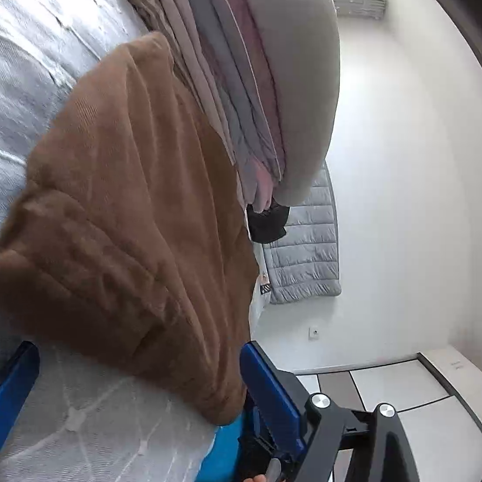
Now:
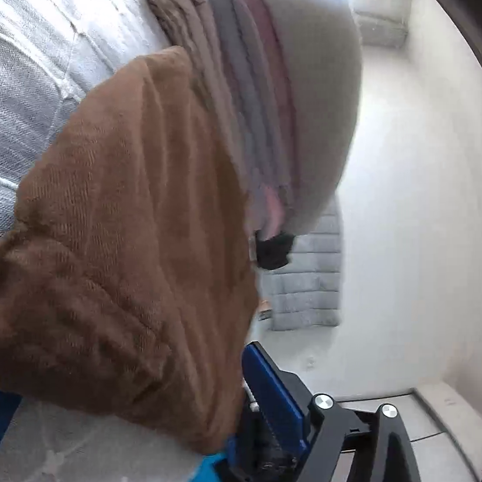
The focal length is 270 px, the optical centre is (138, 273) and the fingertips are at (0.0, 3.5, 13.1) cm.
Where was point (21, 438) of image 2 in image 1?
[44, 390]
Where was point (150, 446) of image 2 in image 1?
[165, 411]
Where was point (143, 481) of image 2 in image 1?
[161, 447]
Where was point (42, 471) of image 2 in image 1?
[66, 427]
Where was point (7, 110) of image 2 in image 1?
[11, 97]
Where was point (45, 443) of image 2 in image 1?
[67, 401]
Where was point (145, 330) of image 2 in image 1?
[144, 270]
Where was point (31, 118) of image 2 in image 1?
[32, 103]
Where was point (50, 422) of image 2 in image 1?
[70, 380]
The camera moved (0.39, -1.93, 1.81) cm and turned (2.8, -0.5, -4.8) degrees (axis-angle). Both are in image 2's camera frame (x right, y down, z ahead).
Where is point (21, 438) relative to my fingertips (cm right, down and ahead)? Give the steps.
Match in image 1: (44, 390)
Lens distortion: too large to triangulate
Depth by eye: about 11.4 cm
Right of the camera: about -6.2 cm
Down from the camera: about 8.8 cm
Offset = (right, down, depth) - fingertips = (-6.2, 8.8, 11.4) - (0.0, 3.5, 13.1) = (-6.2, 5.3, -1.7) cm
Between the fingers? no
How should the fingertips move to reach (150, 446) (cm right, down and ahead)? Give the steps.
Match in image 1: (165, 411)
Lens distortion: too large to triangulate
Depth by eye: about 24.5 cm
Right of the camera: about 1.3 cm
Down from the camera: about 18.5 cm
Offset = (right, down, depth) - fingertips = (1.3, 18.5, 24.5) - (0.0, 3.5, 13.1) = (1.3, 15.0, 11.4) cm
Between the fingers? no
